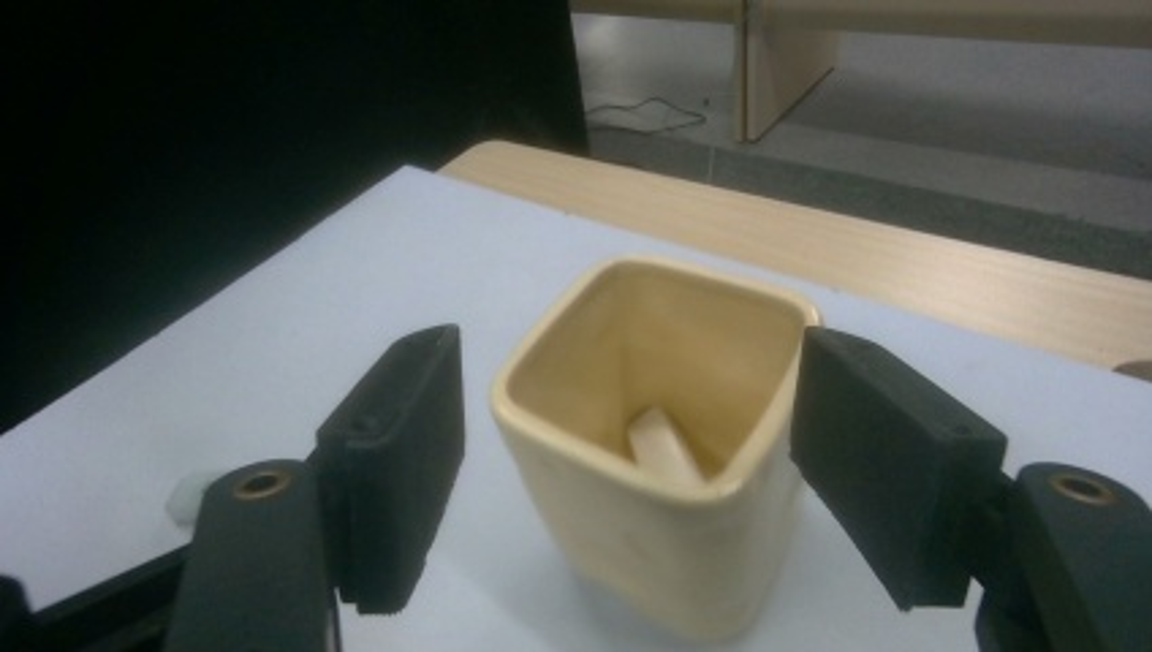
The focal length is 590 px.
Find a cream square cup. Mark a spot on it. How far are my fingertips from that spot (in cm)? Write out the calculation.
Where the fingertips would meet: pixel (621, 360), depth ≈ 11.2 cm
Cream square cup: pixel (669, 335), depth ≈ 22.6 cm
Ahead = object depth − fingertip depth = 22.6 − 11.2 = 11.4 cm
Right of the fingertips ≈ 2.7 cm
Down from the fingertips ≈ -0.3 cm
Distance = √(ahead² + right² + down²) = √(11.4² + 2.7² + (-0.3)²) = 11.7 cm
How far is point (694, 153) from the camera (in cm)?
175.6
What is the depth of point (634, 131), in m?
1.905
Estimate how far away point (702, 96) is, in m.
2.003
